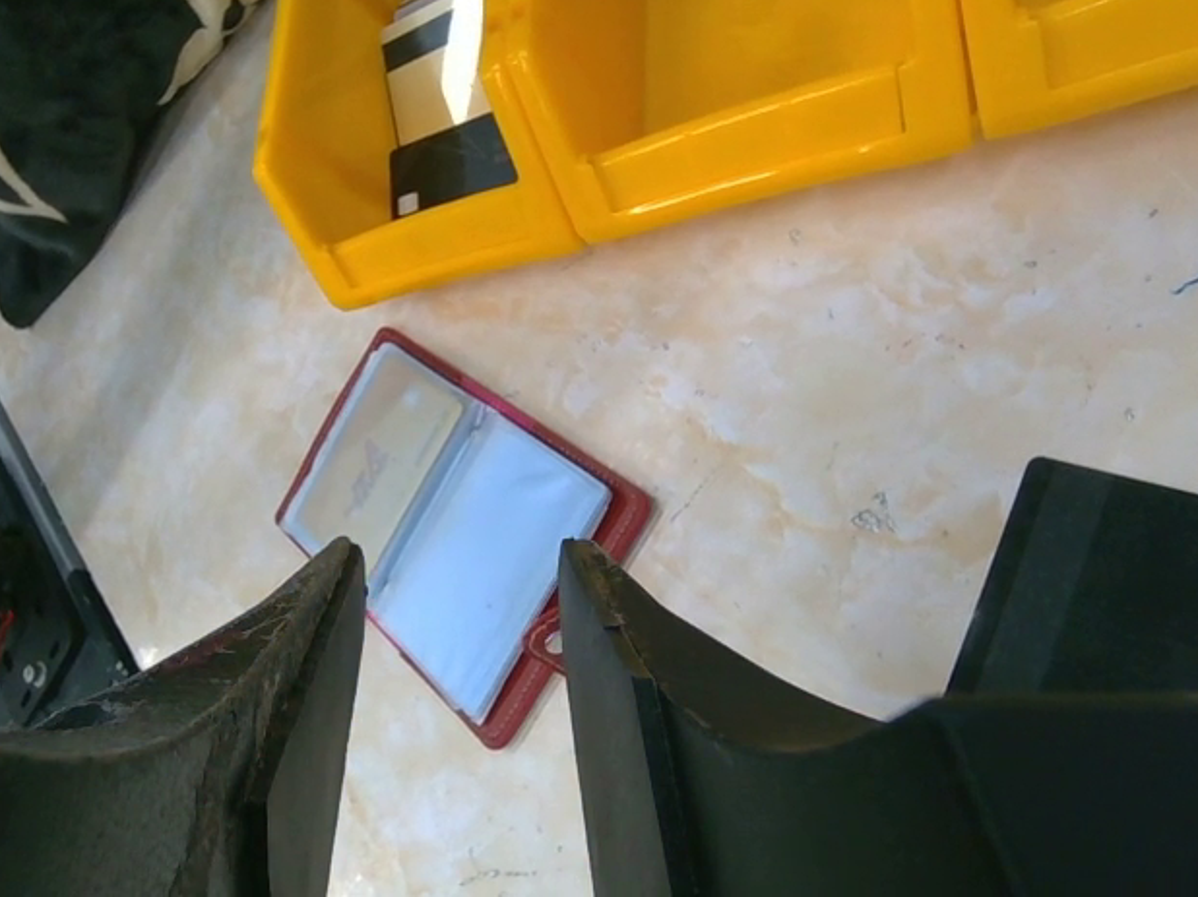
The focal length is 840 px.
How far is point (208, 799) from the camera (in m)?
0.061
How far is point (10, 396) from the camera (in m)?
0.596
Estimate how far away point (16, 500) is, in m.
0.536
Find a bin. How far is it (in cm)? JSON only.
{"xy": [700, 82], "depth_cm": 30.7}
